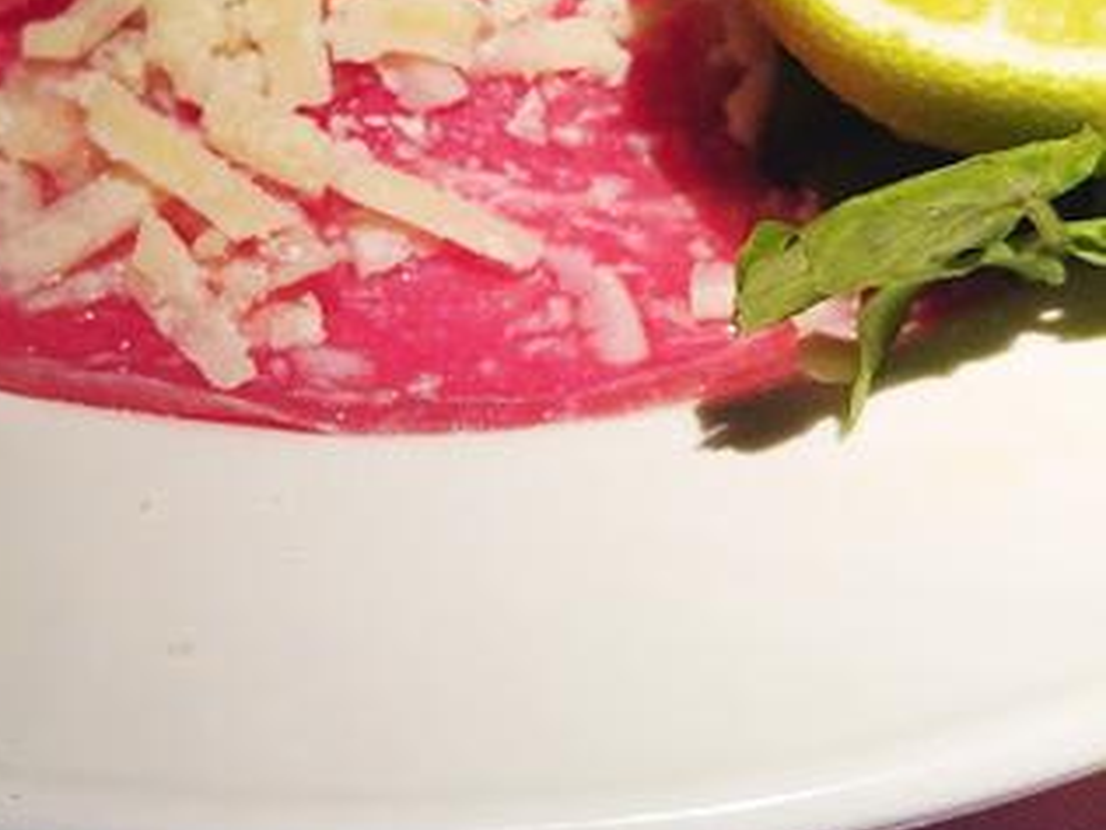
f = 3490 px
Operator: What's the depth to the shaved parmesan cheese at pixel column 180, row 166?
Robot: 29.8 centimetres
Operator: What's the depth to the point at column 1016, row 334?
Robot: 27.0 centimetres
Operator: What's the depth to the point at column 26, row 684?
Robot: 25.7 centimetres
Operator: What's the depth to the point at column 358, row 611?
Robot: 26.2 centimetres
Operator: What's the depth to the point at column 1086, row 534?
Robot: 25.3 centimetres
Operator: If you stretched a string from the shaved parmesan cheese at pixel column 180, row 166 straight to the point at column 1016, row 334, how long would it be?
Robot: 7.3 centimetres
